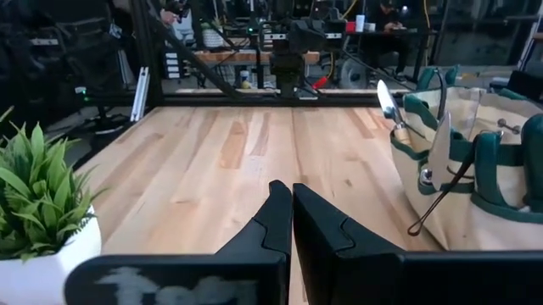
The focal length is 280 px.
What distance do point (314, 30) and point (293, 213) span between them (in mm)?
541

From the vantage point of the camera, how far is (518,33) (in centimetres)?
410.8

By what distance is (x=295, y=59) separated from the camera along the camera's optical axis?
0.684m

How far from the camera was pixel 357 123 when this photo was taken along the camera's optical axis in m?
0.641

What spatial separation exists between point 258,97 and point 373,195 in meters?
0.459

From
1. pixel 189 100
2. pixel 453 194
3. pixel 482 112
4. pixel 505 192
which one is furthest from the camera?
pixel 189 100

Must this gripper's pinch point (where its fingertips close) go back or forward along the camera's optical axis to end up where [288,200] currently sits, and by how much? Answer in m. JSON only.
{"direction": "back", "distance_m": 0.021}

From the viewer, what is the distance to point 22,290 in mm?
217

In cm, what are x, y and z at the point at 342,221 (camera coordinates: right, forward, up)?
(1.9, 7.3, -1.9)

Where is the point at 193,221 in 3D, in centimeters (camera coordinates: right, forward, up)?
(-9.8, 35.1, -9.0)

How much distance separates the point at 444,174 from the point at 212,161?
35.4cm

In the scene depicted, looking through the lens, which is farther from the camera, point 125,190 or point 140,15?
point 140,15

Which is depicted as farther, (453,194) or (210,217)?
(210,217)

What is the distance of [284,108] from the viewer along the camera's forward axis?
741mm

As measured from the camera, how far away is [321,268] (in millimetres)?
68

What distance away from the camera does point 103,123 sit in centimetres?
251.7

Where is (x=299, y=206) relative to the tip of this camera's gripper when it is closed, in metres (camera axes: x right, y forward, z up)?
(-0.001, -0.022, 0.001)

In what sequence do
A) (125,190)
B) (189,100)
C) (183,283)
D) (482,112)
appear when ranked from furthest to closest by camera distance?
1. (189,100)
2. (125,190)
3. (482,112)
4. (183,283)

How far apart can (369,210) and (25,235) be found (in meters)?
0.355

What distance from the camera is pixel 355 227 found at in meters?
0.069

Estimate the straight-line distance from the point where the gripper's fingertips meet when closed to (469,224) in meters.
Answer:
0.227

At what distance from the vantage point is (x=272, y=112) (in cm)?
70.8

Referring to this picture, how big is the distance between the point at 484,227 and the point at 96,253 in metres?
0.368

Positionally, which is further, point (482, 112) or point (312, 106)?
point (312, 106)

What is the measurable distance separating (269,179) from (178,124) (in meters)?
0.313

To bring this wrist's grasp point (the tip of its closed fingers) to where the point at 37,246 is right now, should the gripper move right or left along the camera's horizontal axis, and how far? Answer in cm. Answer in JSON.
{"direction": "left", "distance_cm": 18.4}

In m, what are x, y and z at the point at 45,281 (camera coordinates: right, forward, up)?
(-0.180, 0.219, -0.106)
